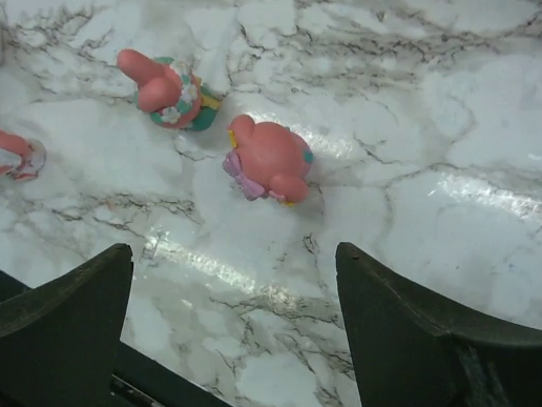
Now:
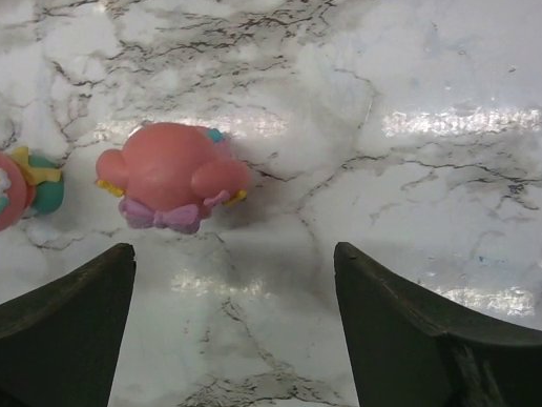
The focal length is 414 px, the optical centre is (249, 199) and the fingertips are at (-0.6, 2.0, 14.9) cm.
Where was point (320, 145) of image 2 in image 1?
[419, 146]
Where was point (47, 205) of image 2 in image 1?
[200, 125]
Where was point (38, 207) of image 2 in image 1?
[194, 123]
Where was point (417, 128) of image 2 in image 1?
[495, 156]
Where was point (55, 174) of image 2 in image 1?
[215, 104]
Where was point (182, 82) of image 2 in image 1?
[332, 69]
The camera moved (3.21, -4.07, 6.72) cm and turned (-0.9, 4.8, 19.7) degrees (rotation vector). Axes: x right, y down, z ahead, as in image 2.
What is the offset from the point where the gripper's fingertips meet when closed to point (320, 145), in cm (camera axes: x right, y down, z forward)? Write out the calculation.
Same point in image 1: (419, 146)
Lens distortion: small
Corrected for the turn = (419, 146) rotated by (0.9, -4.8, -19.7) degrees = (353, 94)
Shift in y = 94 - 145 = -51 px
Pixels from centre = 94 - 199 = -105 px
Depth = (focal length × move down - pixels from centre × move ahead) / shift = (414 × (-4.07) - (-105) × 6.72) / (-51) = (-1684.98 - (-705.6)) / (-51) = -979.38 / (-51) = 19.2 cm
Right of the camera = (x - centre x) × depth / focal length = (320 - 249) × 19.2 / 414 = 3.3 cm
Down from the camera = (y - centre y) × depth / focal length = (145 - 199) × 19.2 / 414 = -2.5 cm
Offset = (right, down, depth) - fingertips = (3.3, -2.5, 19.2) - (-0.6, 2.0, 14.9) = (3.9, -4.5, 4.3) cm
Between the fingers? no
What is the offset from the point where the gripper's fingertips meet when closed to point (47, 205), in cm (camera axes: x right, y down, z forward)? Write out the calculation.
Same point in image 1: (200, 125)
Lens distortion: small
Corrected for the turn = (200, 125) rotated by (0.9, -4.8, -19.7) degrees = (141, 144)
Shift in x = 141 - 47 = 94 px
Pixels from centre = 141 - 249 = -108 px
Depth = (focal length × move right - pixels from centre × move ahead) / shift = (414 × 3.21 - (-108) × 6.72) / 94 = (1328.94 - (-725.76)) / 94 = 2054.7 / 94 = 21.9 cm
Right of the camera = (x - centre x) × depth / focal length = (47 - 249) × 21.9 / 414 = -10.7 cm
Down from the camera = (y - centre y) × depth / focal length = (205 - 199) × 21.9 / 414 = 0.3 cm
Offset = (right, down, depth) - fingertips = (-10.7, 0.3, 21.9) - (-0.6, 2.0, 14.9) = (-10.1, -1.7, 7.0) cm
Between the fingers? no
